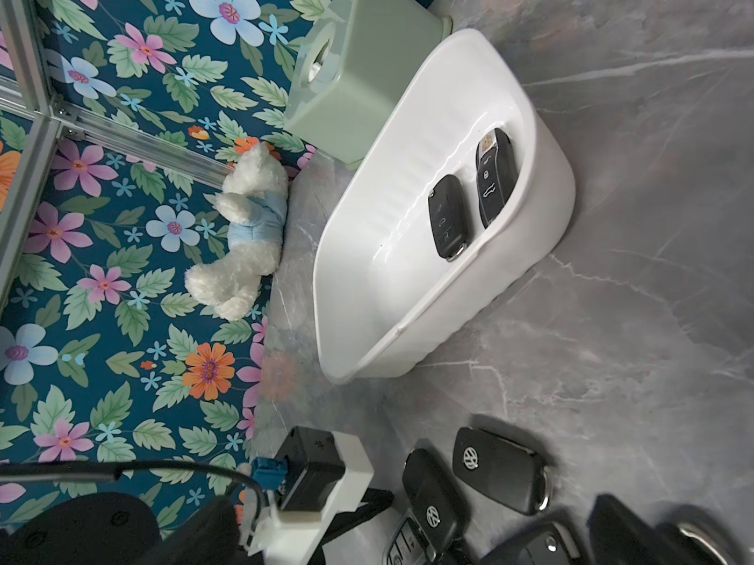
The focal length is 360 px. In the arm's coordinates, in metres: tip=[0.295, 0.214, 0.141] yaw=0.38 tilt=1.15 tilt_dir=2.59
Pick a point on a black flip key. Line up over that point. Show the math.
Black flip key: at (438, 504)
Going straight down, the gripper lands at: (634, 490)
Gap right in the image ≈ -0.119 m
Gap up in the image ≈ -0.015 m
Image right, in the arm's axes = (cos(yaw), sin(yaw)) = (cos(0.38), sin(0.38)) = (0.929, 0.371)
Image up, in the arm's axes = (-sin(yaw), cos(yaw)) = (-0.371, 0.929)
Move = gap right · image right + gap up · image up = -0.119 · (0.929, 0.371) + (-0.015) · (-0.371, 0.929) = (-0.105, -0.058) m
Goal = tip + move = (0.295, 0.214) + (-0.105, -0.058) = (0.190, 0.156) m
Length of the move = √((-0.105)² + (-0.058)²) = 0.120 m
Lined up before moving (within 0.02 m)? 0.120 ≥ 0.02, so no
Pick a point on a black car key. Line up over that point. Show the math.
Black car key: at (495, 466)
Going straight down, the gripper lands at: (634, 490)
Gap right in the image ≈ -0.068 m
Gap up in the image ≈ 0.009 m
Image right, in the arm's axes = (cos(yaw), sin(yaw)) = (cos(0.38), sin(0.38)) = (0.929, 0.371)
Image up, in the arm's axes = (-sin(yaw), cos(yaw)) = (-0.371, 0.929)
Move = gap right · image right + gap up · image up = -0.068 · (0.929, 0.371) + 0.009 · (-0.371, 0.929) = (-0.067, -0.017) m
Goal = tip + move = (0.295, 0.214) + (-0.067, -0.017) = (0.228, 0.197) m
Length of the move = √((-0.067)² + (-0.017)²) = 0.069 m
Lined up before moving (within 0.02 m)? 0.069 ≥ 0.02, so no
